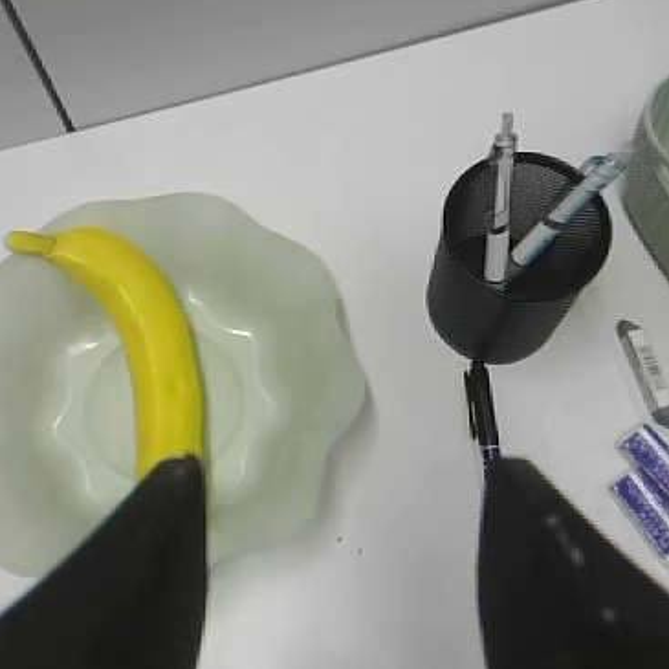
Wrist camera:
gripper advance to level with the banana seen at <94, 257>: 0.359 m
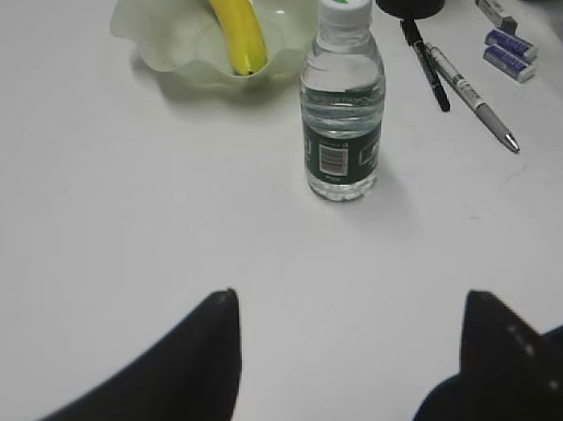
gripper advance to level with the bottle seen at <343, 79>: 0.237 m
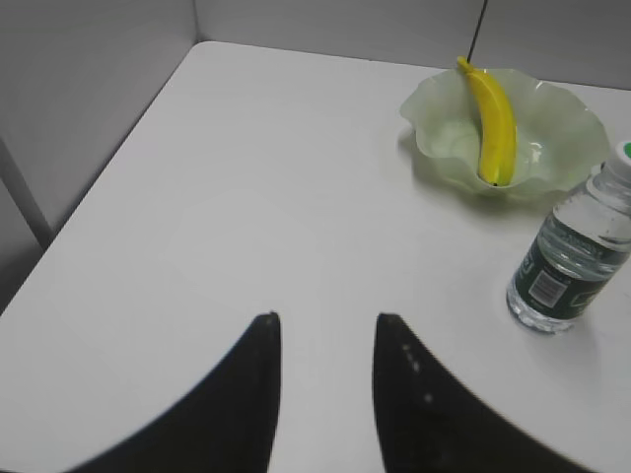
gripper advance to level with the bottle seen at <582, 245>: 0.204 m
